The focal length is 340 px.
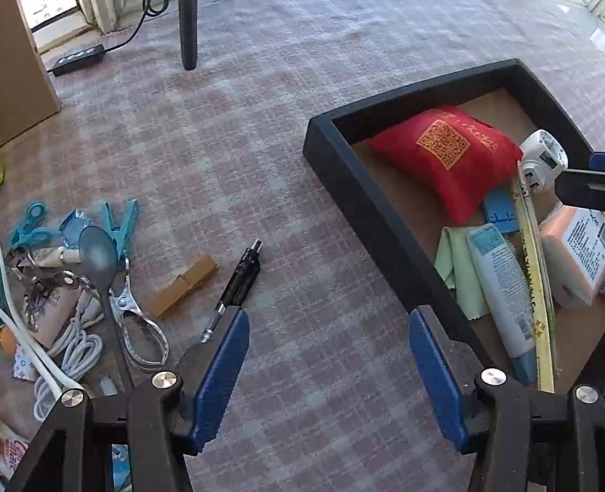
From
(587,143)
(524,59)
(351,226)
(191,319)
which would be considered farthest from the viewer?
(524,59)

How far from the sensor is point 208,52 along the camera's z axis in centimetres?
30.4

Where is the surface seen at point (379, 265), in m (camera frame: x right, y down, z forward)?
(0.058, 0.015, 0.252)

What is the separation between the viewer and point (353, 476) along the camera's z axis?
20.2 cm

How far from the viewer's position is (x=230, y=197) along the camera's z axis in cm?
25.7

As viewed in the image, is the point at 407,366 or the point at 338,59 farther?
the point at 338,59

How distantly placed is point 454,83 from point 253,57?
21.0 cm

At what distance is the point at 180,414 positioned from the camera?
0.07 meters

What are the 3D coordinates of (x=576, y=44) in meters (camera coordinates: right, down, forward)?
(0.669, -0.491, 0.501)

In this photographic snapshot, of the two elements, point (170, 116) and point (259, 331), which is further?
point (170, 116)

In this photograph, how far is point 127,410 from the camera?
0.229ft

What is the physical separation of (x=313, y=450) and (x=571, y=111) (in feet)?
1.91

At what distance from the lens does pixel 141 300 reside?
0.22 meters

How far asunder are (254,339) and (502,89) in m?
0.42

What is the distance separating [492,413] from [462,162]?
22.7cm

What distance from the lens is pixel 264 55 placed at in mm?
311

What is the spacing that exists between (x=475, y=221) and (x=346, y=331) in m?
0.15

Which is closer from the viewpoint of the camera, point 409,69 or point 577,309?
point 577,309

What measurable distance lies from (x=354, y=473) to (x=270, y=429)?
0.233 feet

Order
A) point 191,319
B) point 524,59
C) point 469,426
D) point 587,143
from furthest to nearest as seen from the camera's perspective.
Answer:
point 524,59
point 587,143
point 191,319
point 469,426

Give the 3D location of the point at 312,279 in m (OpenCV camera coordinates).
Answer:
(0.007, 0.025, 0.246)

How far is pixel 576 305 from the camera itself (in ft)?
0.77

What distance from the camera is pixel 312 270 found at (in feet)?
0.81
